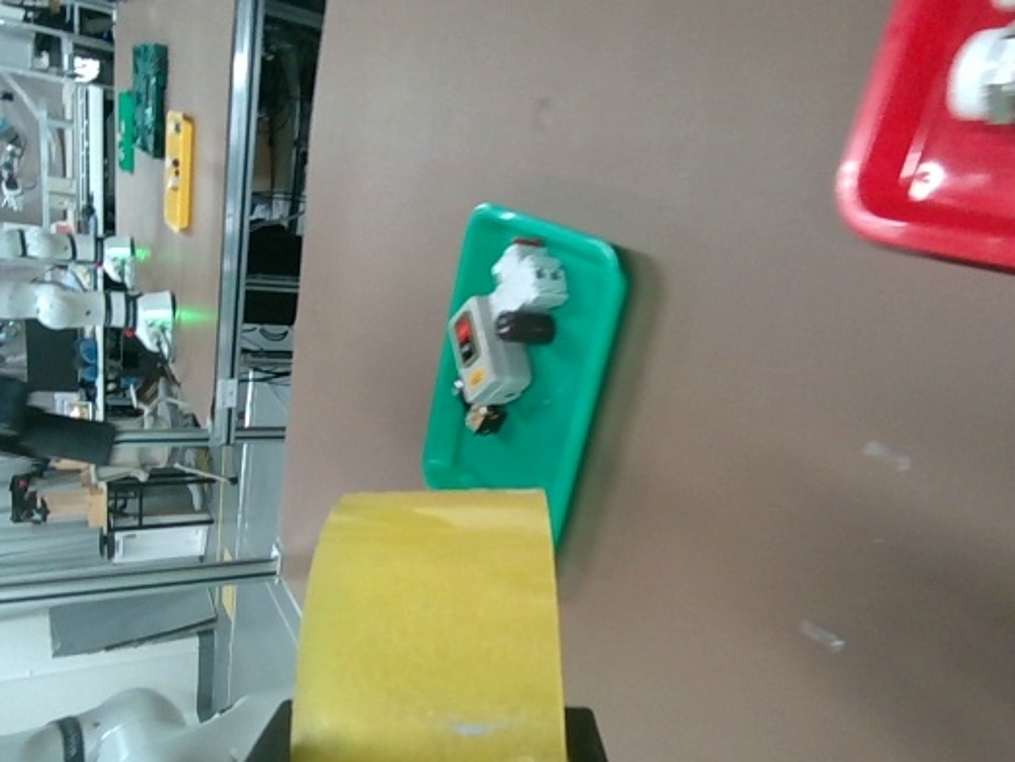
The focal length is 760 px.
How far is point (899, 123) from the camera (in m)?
0.419
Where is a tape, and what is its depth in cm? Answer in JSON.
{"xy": [429, 706], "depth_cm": 13.0}
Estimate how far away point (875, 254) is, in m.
0.456
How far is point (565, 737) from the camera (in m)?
0.141
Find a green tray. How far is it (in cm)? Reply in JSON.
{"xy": [536, 449], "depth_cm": 75.3}
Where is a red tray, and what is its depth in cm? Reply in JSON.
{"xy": [930, 184], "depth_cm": 41.9}
